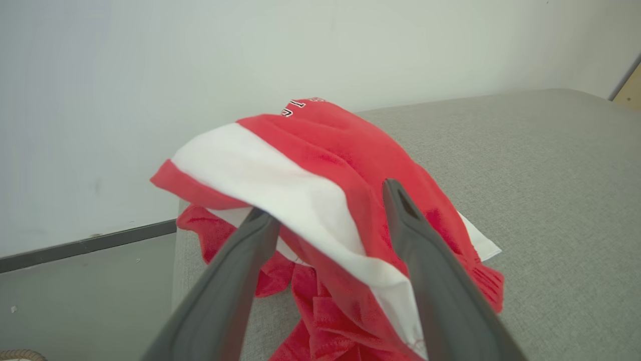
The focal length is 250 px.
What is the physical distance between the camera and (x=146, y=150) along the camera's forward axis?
1.661 feet

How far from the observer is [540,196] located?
11.36 inches

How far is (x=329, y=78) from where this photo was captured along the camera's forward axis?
0.496 m

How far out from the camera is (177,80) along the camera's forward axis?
428 mm

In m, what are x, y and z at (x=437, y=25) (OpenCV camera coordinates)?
(0.222, -0.289, 0.466)

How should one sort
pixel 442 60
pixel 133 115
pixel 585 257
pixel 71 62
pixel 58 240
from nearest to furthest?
1. pixel 585 257
2. pixel 71 62
3. pixel 133 115
4. pixel 442 60
5. pixel 58 240

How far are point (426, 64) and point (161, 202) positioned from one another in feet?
2.270

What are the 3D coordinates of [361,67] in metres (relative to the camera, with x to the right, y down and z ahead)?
(0.081, -0.221, 0.496)

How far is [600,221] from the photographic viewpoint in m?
0.263

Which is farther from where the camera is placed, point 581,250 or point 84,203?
point 84,203

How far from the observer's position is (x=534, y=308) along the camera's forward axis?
0.605 feet

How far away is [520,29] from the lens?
1.692ft

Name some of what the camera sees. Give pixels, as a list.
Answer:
- white band (301,190)

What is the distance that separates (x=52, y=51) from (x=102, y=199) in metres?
0.333

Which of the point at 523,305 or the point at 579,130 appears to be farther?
the point at 579,130

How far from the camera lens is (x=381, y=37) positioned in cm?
46.0

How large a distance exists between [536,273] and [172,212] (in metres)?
0.713

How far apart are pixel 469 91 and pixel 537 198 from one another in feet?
1.353
